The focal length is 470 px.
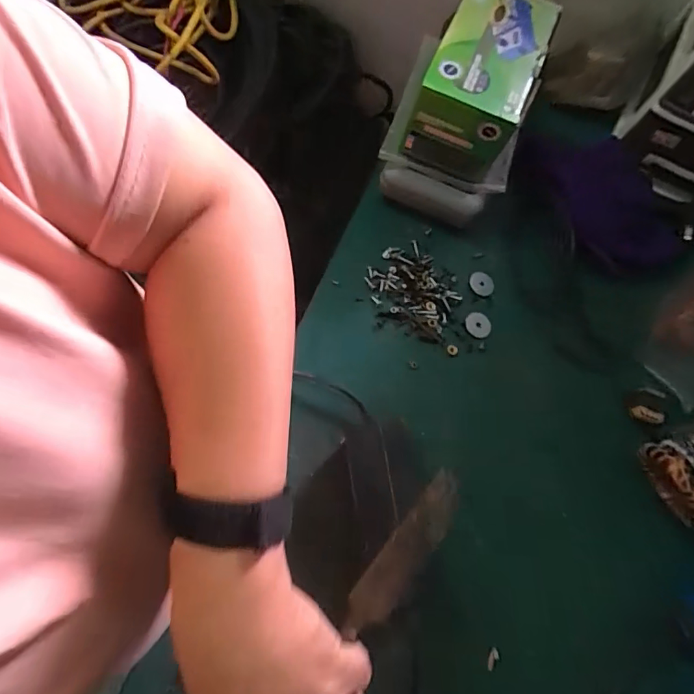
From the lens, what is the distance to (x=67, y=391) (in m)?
0.200

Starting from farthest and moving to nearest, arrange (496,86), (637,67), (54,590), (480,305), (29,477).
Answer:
(637,67) → (480,305) → (496,86) → (54,590) → (29,477)

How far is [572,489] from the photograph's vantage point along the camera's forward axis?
1.821 feet

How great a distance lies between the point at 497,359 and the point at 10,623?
0.474 metres

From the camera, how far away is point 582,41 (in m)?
0.600

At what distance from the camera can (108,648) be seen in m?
0.276

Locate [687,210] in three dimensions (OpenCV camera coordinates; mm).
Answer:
(424, -172, 620)

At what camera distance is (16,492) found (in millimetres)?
194

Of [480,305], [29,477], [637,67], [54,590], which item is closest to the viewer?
[29,477]

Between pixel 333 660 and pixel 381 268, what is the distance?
0.395 meters

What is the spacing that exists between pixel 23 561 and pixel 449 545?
46.4 centimetres

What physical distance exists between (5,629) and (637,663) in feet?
1.774

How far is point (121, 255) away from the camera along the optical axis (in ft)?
0.738

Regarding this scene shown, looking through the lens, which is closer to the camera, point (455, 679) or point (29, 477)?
point (29, 477)

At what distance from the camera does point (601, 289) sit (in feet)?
1.864

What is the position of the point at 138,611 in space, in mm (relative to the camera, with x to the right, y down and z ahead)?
(-126, 158, 283)

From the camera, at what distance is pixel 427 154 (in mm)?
535

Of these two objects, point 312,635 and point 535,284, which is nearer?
point 312,635

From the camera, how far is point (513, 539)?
1.853 ft

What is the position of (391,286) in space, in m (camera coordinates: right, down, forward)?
(0.050, -0.071, 0.548)

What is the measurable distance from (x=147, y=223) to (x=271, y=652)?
0.213 meters

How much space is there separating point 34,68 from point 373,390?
0.436 meters

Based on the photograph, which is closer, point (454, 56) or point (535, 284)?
point (454, 56)
